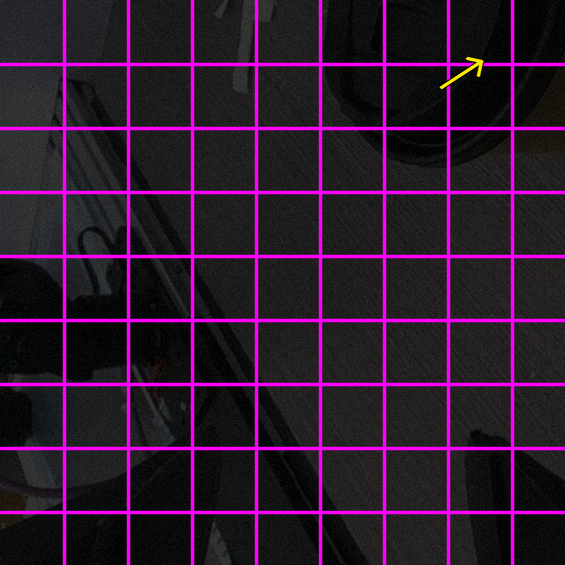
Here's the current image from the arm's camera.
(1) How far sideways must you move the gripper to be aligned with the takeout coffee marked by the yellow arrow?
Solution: right by 1.4 inches
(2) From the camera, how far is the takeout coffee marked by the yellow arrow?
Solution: 6.5 inches
